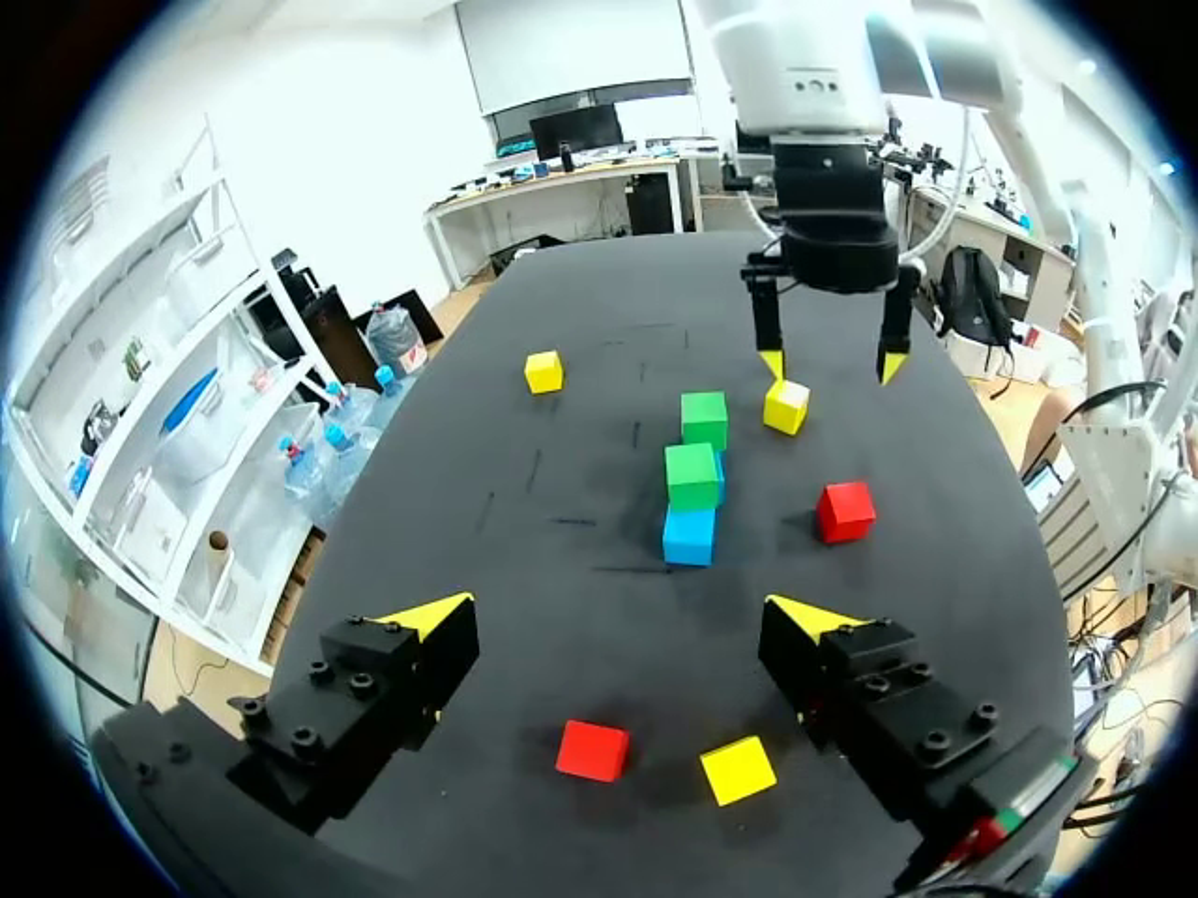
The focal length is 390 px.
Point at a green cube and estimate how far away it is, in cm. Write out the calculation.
Pixel: (693, 477)
Edges: (689, 445), (694, 508)
Size in pixels = √((694 - 689)² + (508 - 445)²) = 63 px
Actual size ≈ 3.9 cm
Distance = focal length · actual size / size in pixels = 390 · 3.9 / 63 = 24.1 cm
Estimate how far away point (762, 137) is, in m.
0.17
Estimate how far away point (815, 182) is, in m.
0.16
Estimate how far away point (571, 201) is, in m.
2.83
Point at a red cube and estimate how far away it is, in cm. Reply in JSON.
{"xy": [592, 753], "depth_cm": 15.6}
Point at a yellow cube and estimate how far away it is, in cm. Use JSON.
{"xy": [738, 767], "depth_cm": 14.1}
